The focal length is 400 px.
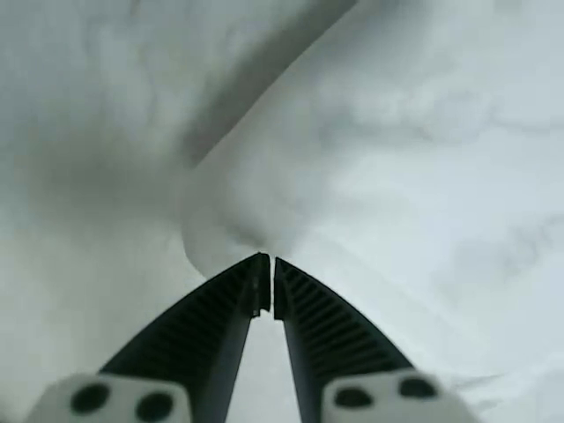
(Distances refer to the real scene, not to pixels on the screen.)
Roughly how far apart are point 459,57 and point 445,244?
74 millimetres

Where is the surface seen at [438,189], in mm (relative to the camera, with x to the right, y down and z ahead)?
(58, -9, 156)

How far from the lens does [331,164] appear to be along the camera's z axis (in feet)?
0.50

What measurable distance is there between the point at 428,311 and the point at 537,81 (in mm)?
104

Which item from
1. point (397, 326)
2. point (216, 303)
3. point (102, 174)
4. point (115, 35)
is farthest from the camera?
point (397, 326)

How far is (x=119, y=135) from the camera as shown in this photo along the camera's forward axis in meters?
0.15

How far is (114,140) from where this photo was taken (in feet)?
0.50

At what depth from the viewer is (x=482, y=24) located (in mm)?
128

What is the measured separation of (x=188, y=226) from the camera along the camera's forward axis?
0.17m

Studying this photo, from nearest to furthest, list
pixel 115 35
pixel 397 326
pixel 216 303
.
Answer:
pixel 216 303 < pixel 115 35 < pixel 397 326

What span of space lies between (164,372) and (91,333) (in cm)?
14.0

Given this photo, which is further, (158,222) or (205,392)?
(158,222)

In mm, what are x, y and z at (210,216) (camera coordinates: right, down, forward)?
(-34, 2, 166)

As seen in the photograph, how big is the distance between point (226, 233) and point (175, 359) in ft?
0.28

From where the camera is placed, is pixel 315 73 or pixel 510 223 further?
pixel 510 223

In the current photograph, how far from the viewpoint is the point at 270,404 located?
21.9 centimetres

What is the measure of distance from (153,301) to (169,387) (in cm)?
12.1

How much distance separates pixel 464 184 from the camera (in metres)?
0.15

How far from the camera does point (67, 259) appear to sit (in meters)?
0.18

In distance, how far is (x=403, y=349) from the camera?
19.6 cm

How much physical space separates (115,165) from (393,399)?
0.13m

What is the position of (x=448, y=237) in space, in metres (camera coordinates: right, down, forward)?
(0.065, 0.011, 0.165)

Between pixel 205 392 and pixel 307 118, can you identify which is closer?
pixel 205 392
